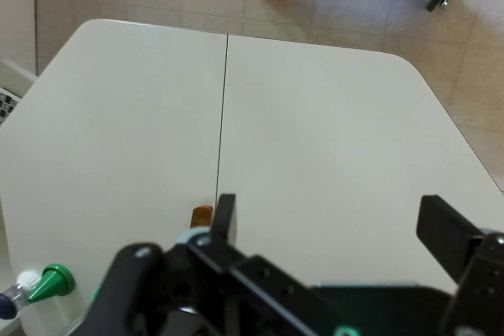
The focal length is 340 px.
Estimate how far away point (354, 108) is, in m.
0.436
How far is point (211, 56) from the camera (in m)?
0.465
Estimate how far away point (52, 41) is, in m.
1.327
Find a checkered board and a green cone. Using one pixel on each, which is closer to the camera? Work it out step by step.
Checkered board: pixel (5, 101), depth ≈ 87.8 cm
Green cone: pixel (57, 283), depth ≈ 66.1 cm
Comparison: 66.1 < 87.8
Closer: green cone
